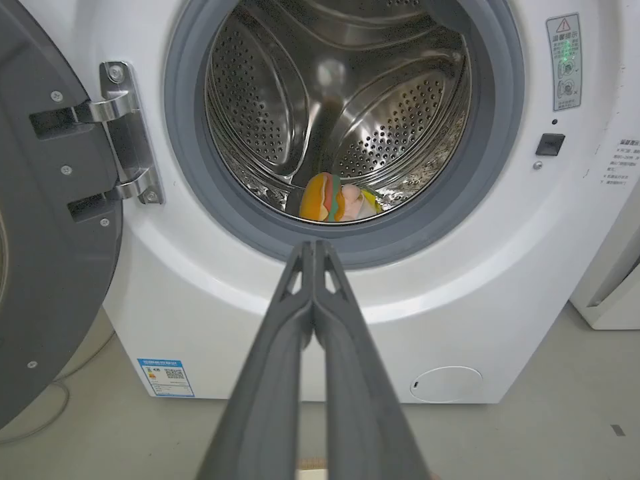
From where this photo was taken, how far away is the plush toy at [337, 201]?
=> 55.5 cm
How far into the scene is the spot at pixel [488, 164], counting from the camera?
=> 32.9 cm
What is the distance between the plush toy at [337, 201] and the spot at pixel [539, 452], measured point to point?
=> 53.3 cm
Which has more distance from the camera: the spot at pixel [338, 147] or the spot at pixel [69, 275]?
=> the spot at pixel [338, 147]
need distance the spot at pixel [69, 275] to the spot at pixel [338, 147]
=> 55.6 cm
What distance is there between the spot at pixel [488, 164] and the spot at pixel [486, 414]?
=> 47.9 cm
